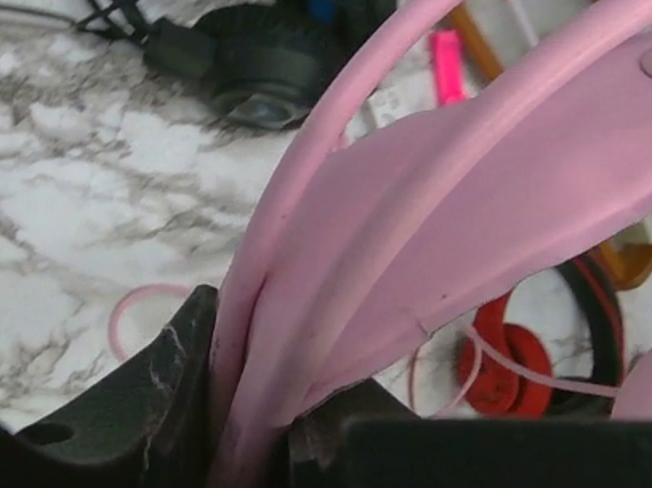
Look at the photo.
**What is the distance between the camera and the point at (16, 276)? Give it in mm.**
approx. 425 millimetres

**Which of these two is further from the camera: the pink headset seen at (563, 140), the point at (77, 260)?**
the point at (77, 260)

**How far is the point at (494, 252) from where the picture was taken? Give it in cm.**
approx. 8.9 centimetres

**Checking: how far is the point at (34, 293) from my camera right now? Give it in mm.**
approx. 431 millimetres

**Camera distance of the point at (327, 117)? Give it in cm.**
approx. 10.1 centimetres

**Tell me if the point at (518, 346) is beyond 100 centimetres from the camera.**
no

